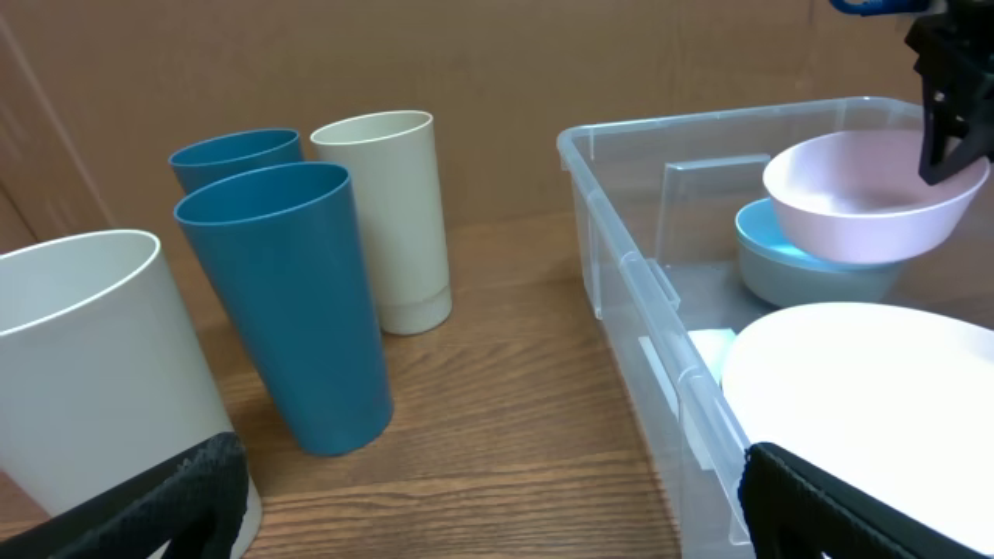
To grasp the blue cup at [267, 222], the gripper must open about 7 cm.
